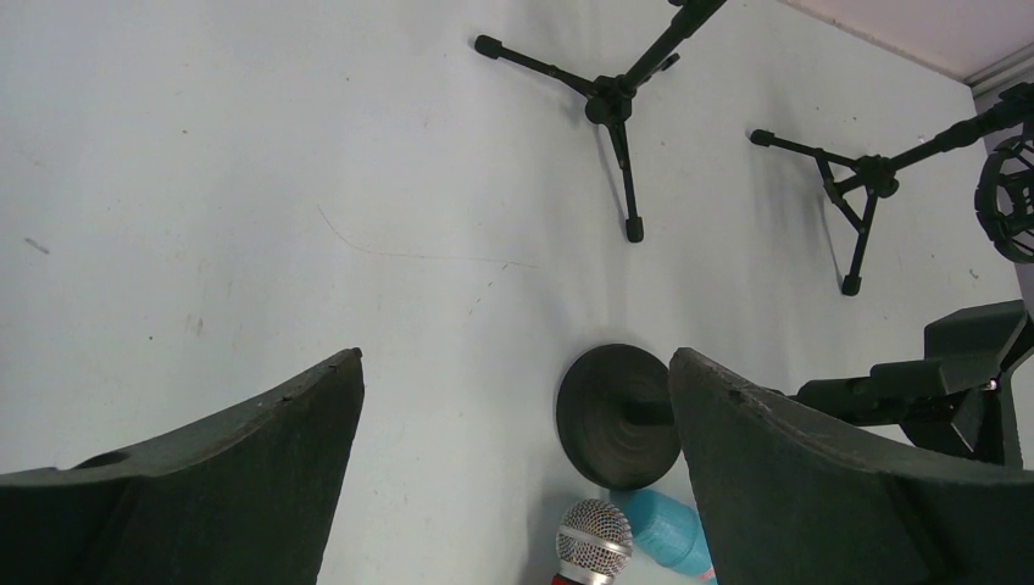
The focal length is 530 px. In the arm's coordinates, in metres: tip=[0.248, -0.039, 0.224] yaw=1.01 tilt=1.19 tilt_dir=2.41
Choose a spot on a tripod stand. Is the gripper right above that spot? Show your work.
Tripod stand: at (609, 92)
Where the gripper would land: (393, 409)
Error right in the picture ≈ 0.155 m
Error up in the picture ≈ 0.258 m
Picture right, in the arm's axes = (cos(yaw), sin(yaw)) = (cos(1.01), sin(1.01)) = (0.532, 0.847)
Picture up, in the arm's axes = (-sin(yaw), cos(yaw)) = (-0.847, 0.532)
Move = error right × picture right + error up × picture up = 0.155 × (0.532, 0.847) + 0.258 × (-0.847, 0.532) = (-0.136, 0.269) m
New position = tip + move = (0.248, -0.039) + (-0.136, 0.269) = (0.112, 0.230) m
Distance to move = √((-0.136)² + 0.269²) = 0.301 m
Lined up (within 0.02 m)? 0.301 ≥ 0.02, so no
